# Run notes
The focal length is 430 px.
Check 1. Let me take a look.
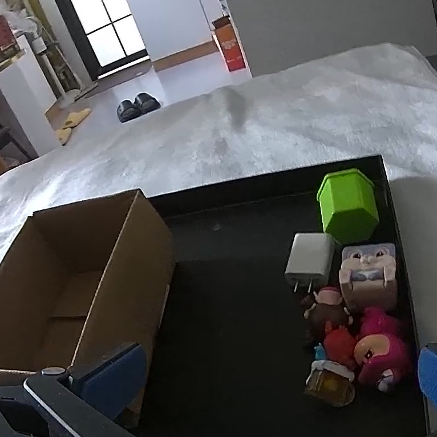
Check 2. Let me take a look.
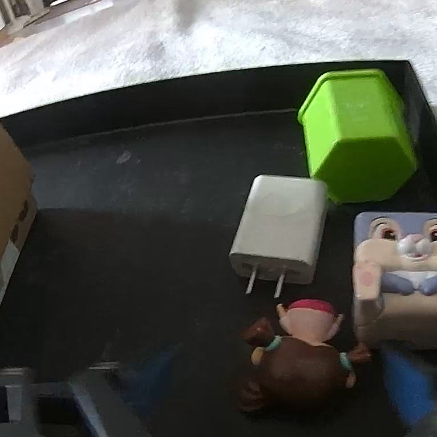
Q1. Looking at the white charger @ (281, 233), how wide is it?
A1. About 34 millimetres.

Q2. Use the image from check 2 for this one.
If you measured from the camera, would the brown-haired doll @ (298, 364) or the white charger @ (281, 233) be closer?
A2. The brown-haired doll.

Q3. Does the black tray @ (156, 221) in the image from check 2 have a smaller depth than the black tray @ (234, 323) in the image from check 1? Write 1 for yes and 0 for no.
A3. 1

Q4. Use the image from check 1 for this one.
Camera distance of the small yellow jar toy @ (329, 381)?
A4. About 257 millimetres.

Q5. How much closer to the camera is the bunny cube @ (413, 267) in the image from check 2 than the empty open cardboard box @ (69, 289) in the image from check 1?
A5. 276 millimetres.

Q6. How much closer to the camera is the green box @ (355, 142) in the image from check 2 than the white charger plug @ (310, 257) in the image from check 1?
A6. 174 millimetres.

